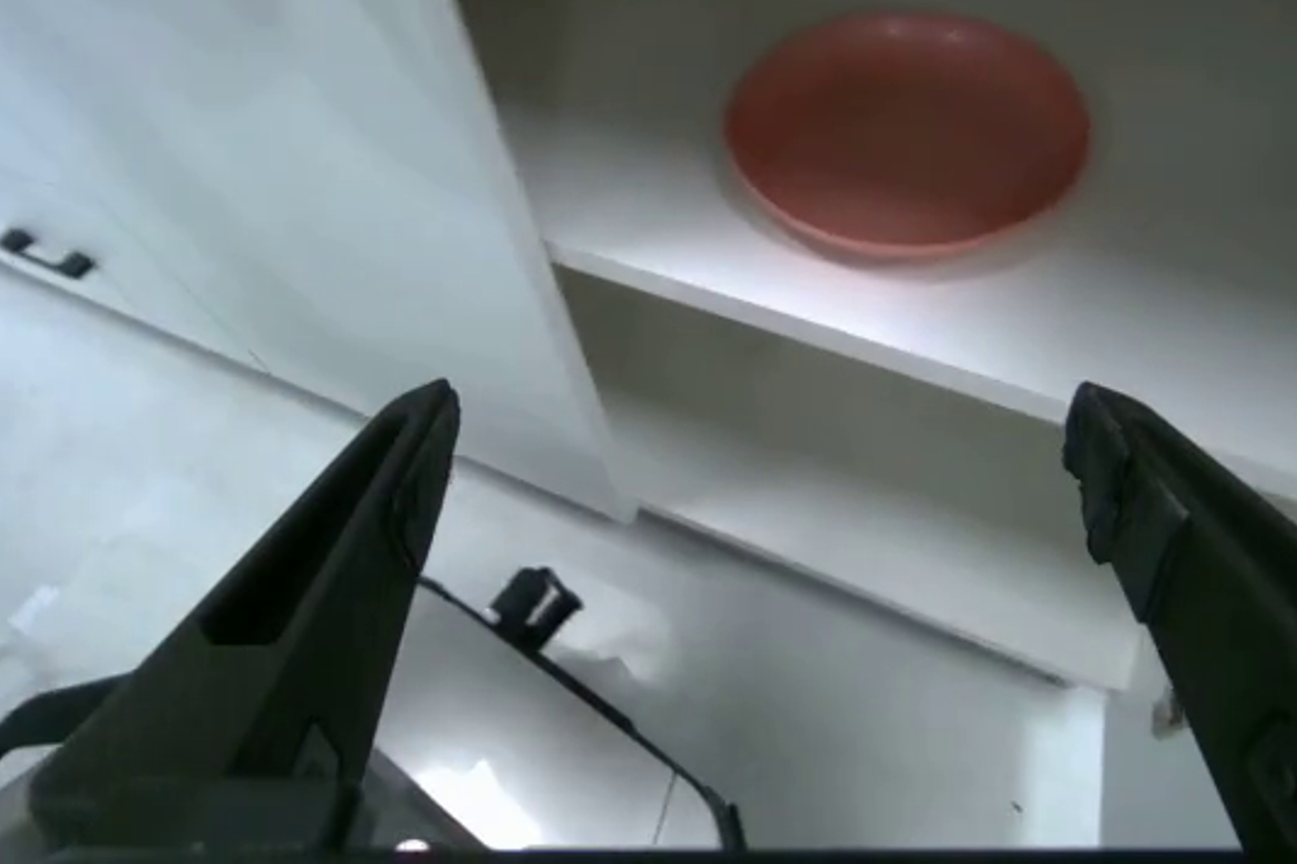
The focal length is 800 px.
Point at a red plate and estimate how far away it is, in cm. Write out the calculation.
Pixel: (906, 118)
Edge pixels: (726, 136), (1088, 136)
Apparent span = 1088 − 726 = 362 px
Physical span ≈ 15.7 cm
Distance = focal length × physical span / apparent span = 800 × 15.7 / 362 = 34.7 cm
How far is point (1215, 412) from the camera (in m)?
0.28
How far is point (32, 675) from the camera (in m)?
0.75
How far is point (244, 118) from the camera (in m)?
0.36
